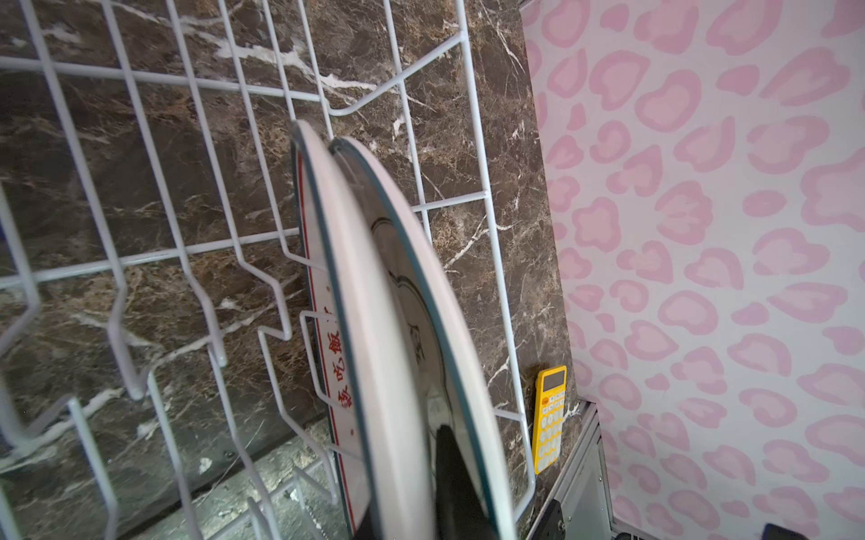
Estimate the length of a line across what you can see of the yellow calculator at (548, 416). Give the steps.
Physical span ~ 14.1 cm
Opposite edges: (545, 467), (551, 368)
Apparent span = sqrt((551 - 545)**2 + (467 - 368)**2) = 99 px
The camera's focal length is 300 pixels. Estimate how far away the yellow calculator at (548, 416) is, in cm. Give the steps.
Distance = focal length * physical span / apparent span = 300 * 14.1 / 99 = 42.7 cm
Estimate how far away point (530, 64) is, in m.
0.529
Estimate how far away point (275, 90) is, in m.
0.213
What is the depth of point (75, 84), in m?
0.149
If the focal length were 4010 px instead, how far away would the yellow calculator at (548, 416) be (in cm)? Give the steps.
Distance = focal length * physical span / apparent span = 4010 * 14.1 / 99 = 571.1 cm
